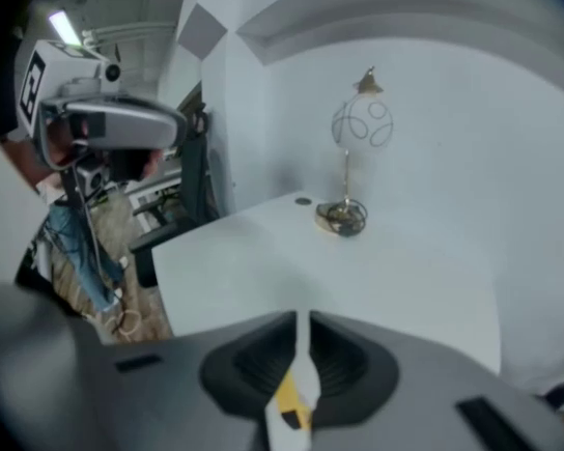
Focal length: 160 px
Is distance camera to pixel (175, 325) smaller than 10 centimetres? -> No.
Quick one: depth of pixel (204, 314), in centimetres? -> 23.8 centimetres.
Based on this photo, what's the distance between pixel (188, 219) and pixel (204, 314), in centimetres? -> Roughly 113.4 centimetres in a straight line.
